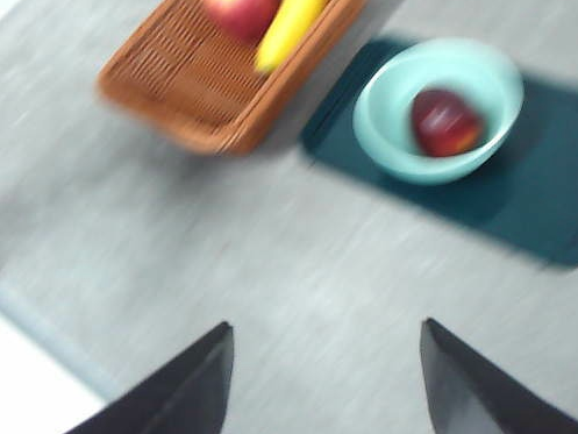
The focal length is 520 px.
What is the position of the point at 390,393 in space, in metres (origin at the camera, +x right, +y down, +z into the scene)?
(0.072, 0.125, 0.370)

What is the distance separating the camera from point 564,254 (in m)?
0.37

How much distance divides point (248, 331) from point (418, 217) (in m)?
0.17

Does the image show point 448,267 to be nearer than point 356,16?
Yes

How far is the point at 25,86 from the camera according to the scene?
0.67 meters

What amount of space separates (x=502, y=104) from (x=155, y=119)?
11.70 inches

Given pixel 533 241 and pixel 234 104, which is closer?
pixel 533 241

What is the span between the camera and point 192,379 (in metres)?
0.10

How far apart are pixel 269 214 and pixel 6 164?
0.33 metres

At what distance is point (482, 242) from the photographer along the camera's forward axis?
400mm

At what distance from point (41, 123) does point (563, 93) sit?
0.55 metres

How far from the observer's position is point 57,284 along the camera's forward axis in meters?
0.51

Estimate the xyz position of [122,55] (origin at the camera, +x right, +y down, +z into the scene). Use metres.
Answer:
(-0.168, -0.164, 0.545)

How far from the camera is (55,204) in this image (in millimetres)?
558

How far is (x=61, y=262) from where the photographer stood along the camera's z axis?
51.9 cm

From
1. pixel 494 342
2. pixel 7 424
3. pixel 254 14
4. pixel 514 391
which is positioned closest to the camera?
pixel 514 391

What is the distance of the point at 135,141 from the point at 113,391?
0.26 metres

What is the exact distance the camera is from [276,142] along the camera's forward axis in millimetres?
507

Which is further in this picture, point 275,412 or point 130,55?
point 130,55

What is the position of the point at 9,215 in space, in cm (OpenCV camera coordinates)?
(-28.9, -0.1, 56.9)

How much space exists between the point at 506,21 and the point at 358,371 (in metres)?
0.36

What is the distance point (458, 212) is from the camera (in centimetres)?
41.4

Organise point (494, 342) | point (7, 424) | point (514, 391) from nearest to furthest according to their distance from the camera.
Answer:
point (514, 391) < point (494, 342) < point (7, 424)
